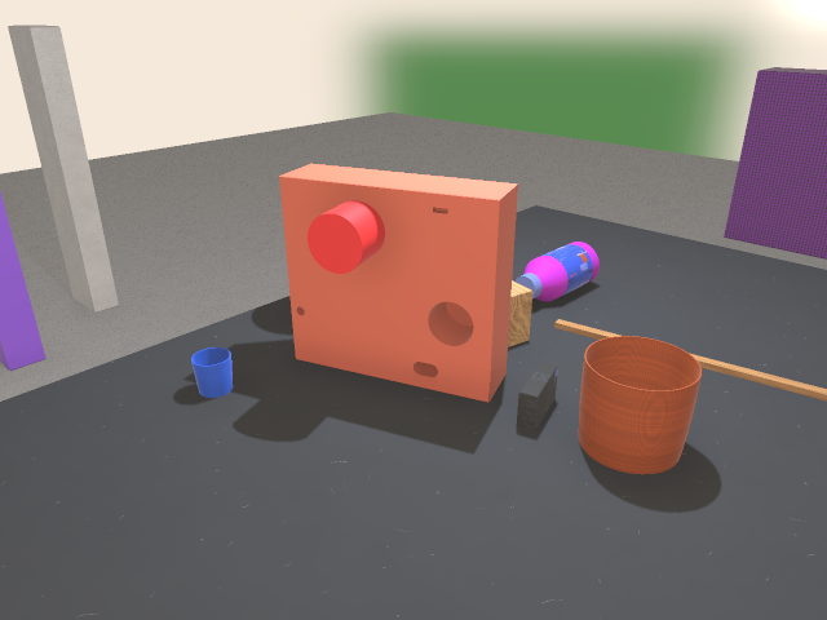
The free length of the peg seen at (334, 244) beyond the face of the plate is 4.2cm.
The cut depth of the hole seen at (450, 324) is 4.4cm.
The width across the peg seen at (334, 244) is 5.2cm.
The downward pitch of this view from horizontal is 25°.
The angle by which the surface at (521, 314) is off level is 90°.
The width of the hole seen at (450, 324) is 4.2cm.
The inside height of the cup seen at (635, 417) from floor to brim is 7.4cm.
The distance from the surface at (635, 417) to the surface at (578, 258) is 34.3cm.
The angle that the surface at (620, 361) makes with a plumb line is 1°.
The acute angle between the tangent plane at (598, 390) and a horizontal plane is 90°.
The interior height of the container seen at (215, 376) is 3.2cm.
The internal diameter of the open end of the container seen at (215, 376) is 3.3cm.
